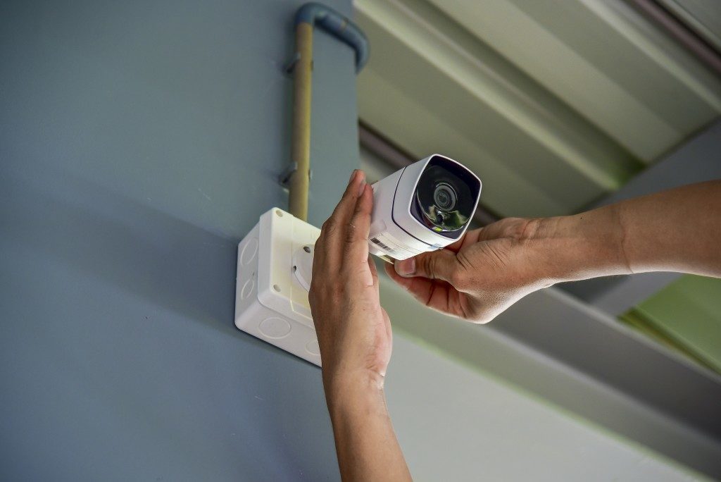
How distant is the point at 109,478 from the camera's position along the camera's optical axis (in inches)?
27.8

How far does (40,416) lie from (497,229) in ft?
2.21

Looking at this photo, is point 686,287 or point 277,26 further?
point 686,287

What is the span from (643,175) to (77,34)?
1.57 metres

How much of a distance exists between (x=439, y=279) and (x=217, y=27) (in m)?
0.61

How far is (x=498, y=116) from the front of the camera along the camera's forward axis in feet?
6.37

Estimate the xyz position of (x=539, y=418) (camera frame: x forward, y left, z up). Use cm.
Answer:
(139, -36, -35)

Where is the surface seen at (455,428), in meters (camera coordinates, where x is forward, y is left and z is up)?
(1.24, -0.17, -0.33)

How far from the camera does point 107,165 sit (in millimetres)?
938

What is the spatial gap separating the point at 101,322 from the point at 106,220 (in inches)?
5.9

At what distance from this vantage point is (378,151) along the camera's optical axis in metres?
2.09

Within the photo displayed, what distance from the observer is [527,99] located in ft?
6.40

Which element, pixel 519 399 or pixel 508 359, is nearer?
pixel 519 399

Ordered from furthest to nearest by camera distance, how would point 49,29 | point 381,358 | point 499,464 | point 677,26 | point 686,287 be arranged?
point 686,287
point 677,26
point 499,464
point 49,29
point 381,358

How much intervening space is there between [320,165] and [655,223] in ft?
1.86

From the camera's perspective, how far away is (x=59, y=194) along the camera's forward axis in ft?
2.85

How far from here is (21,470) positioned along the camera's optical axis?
66 cm

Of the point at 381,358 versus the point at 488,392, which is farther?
the point at 488,392

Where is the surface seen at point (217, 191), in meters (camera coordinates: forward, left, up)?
(1.04, 0.21, 0.07)

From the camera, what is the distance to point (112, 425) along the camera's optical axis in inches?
29.1

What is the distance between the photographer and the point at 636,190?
2.02 meters

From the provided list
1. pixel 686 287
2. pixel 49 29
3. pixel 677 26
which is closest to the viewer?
pixel 49 29

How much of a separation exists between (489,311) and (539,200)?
119 centimetres
